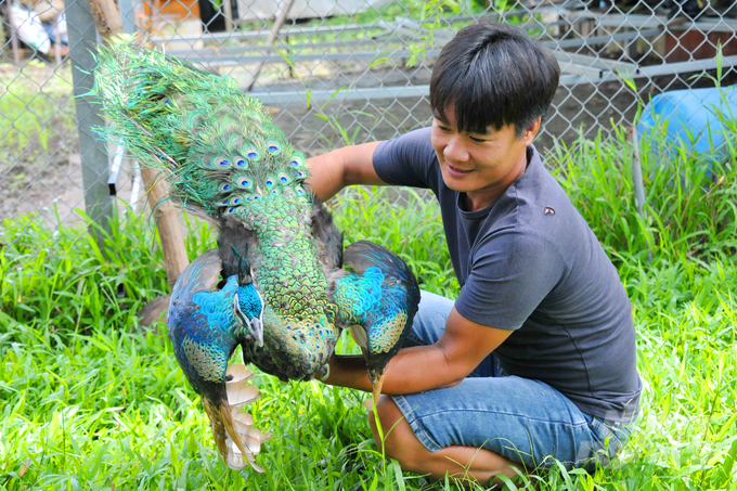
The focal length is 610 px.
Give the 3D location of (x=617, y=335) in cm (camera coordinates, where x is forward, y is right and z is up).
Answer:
(196, 80, -29)

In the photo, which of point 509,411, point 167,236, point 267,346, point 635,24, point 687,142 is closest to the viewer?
point 267,346

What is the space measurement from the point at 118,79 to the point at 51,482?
1.34 metres

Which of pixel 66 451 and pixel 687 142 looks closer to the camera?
pixel 66 451

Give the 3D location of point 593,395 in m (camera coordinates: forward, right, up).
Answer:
(1.99, 0.74, -0.49)

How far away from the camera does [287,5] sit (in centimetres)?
401

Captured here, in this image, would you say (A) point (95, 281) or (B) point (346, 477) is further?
(A) point (95, 281)

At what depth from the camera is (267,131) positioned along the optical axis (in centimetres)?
182

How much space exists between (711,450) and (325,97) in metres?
4.60

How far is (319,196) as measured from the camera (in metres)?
2.15

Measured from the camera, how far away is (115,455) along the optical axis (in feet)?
7.10

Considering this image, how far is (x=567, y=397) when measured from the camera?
2.02 metres

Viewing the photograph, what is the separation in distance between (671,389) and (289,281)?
166 centimetres

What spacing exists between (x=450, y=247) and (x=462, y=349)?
1.81 ft

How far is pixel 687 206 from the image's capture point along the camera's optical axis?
3232 mm

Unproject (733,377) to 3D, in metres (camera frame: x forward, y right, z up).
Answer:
(2.40, 1.44, -0.52)

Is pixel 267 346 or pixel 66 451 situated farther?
pixel 66 451

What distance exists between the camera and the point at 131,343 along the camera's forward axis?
2.81 m

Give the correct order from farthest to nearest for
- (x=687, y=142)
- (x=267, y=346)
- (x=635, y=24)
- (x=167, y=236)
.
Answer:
(x=635, y=24) > (x=687, y=142) > (x=167, y=236) > (x=267, y=346)

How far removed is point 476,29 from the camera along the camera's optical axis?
1703 millimetres

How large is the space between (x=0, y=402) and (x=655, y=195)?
10.9 feet

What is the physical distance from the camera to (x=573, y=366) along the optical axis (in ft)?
6.42

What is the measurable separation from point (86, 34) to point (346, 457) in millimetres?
2331
